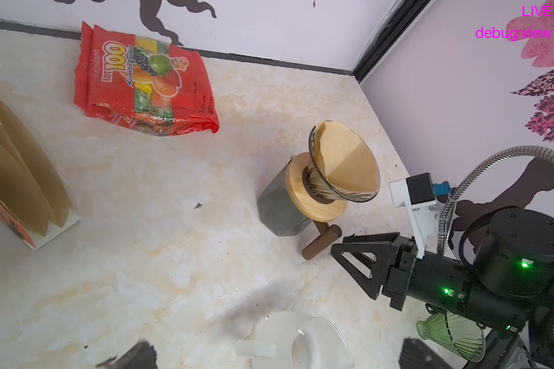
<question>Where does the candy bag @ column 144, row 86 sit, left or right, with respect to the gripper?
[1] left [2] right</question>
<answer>1</answer>
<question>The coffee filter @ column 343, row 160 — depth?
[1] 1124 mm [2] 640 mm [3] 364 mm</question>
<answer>3</answer>
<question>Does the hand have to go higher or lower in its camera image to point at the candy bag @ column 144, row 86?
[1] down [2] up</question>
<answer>2</answer>
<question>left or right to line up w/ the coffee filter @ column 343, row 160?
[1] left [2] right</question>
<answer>2</answer>
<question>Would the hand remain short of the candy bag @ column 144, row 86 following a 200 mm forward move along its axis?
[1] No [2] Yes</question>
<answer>2</answer>
